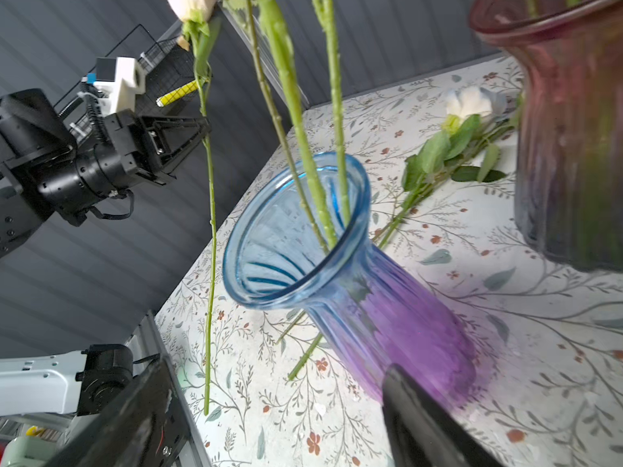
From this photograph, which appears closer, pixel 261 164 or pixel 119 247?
pixel 119 247

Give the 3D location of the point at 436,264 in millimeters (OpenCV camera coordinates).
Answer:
(141, 33, 338)

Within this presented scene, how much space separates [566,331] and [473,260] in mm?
88

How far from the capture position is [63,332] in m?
0.573

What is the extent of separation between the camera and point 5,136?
0.777ft

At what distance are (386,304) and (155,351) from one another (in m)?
0.581

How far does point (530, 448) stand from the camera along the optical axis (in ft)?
0.733

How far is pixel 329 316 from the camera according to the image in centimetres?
17.0

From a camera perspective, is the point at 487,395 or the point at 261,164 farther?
the point at 261,164

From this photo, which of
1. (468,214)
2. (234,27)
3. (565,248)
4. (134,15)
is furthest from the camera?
(234,27)

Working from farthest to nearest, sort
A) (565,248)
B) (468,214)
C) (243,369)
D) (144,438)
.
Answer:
(243,369) > (468,214) > (565,248) > (144,438)

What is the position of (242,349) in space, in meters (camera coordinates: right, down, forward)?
(-0.112, 0.172, 0.426)

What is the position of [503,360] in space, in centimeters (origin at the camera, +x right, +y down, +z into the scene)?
(16.0, 10.1, 25.9)

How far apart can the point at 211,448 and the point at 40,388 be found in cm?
23.8

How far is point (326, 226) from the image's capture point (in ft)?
0.494

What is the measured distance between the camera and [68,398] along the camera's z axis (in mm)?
332

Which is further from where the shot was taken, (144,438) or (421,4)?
(421,4)

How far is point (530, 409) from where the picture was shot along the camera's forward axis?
0.235 metres

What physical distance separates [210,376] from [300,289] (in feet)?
1.312

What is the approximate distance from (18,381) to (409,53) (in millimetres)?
838

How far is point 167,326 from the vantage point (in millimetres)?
590

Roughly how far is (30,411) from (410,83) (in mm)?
813

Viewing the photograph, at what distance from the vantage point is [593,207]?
21.5cm
